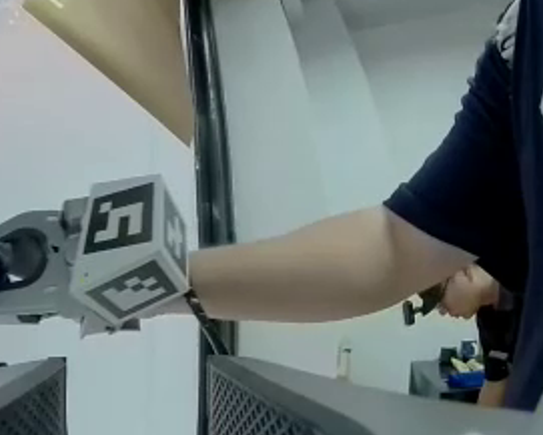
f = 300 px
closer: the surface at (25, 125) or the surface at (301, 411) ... the surface at (301, 411)
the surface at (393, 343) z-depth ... 1347 millimetres
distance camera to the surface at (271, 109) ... 1061 millimetres
